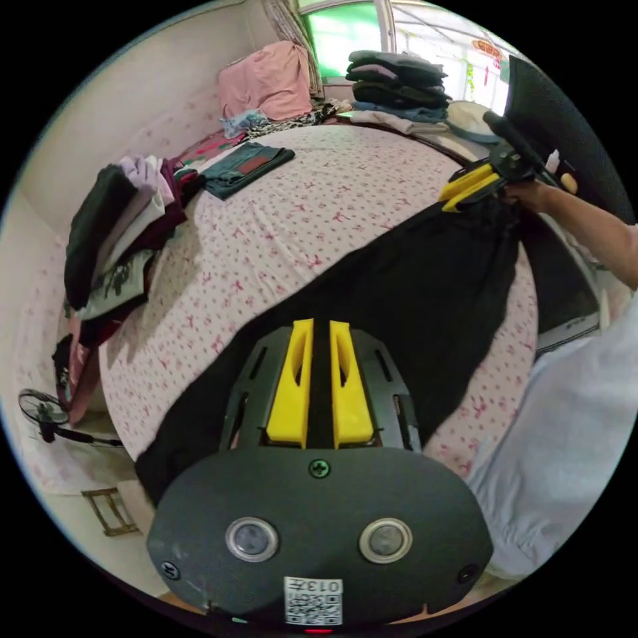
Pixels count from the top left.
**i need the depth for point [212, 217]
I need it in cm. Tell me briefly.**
It's 44.7 centimeters away.

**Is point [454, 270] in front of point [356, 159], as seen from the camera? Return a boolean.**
true

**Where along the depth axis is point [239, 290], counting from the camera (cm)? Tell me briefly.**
That's 34.3 centimeters.

